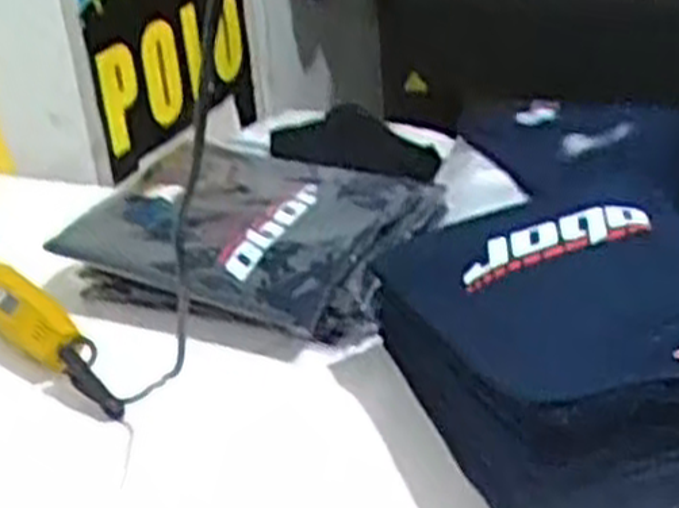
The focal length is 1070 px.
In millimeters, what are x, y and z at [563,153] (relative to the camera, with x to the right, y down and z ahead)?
(291, -131, 1408)

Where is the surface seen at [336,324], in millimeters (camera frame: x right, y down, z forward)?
(-3, 70, 1059)

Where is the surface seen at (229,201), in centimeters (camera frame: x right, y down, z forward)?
(-12.3, -5.8, 119.8)

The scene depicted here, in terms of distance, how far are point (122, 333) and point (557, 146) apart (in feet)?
2.048

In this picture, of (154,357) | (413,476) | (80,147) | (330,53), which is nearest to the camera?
(413,476)

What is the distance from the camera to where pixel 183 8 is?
2287mm

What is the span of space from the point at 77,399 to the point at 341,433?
0.254 m

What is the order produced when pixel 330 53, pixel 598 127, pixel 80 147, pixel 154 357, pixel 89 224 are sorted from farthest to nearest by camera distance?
pixel 330 53, pixel 80 147, pixel 598 127, pixel 89 224, pixel 154 357

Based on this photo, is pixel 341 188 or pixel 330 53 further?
pixel 330 53

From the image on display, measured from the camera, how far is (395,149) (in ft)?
5.525

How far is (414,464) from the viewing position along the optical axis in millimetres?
925

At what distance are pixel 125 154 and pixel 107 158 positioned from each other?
5.1 cm

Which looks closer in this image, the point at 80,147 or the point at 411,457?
the point at 411,457

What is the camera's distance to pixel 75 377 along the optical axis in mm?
1022

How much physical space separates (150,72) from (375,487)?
4.739 feet

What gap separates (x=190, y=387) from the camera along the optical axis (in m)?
1.043

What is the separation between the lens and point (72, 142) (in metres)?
2.096

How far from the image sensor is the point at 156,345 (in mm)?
1054

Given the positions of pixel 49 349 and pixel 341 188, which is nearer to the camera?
pixel 49 349

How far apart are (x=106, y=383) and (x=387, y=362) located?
0.273 metres

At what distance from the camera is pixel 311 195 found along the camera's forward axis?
1200mm

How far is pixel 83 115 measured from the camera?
2.006m

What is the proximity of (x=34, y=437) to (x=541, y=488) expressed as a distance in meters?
0.492
